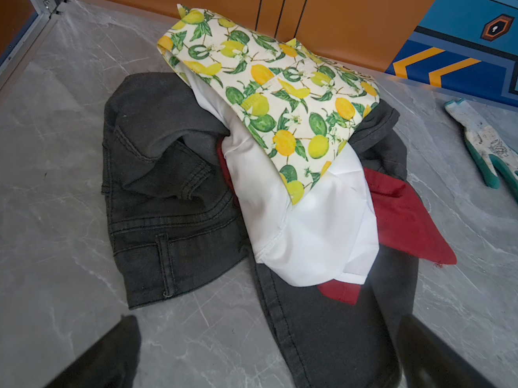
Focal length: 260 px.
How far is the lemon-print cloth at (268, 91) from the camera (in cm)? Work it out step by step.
Actual span ≈ 19.3 cm
Edges: (178, 22), (342, 148)
Span in pixels = √((342 − 178)² + (148 − 22)²) = 207 px
Distance = focal length × actual span ÷ span in pixels = 260 × 19.3 ÷ 207 = 24.2 cm
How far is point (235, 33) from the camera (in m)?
0.259
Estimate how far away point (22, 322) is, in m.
0.229
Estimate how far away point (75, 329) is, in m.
0.235
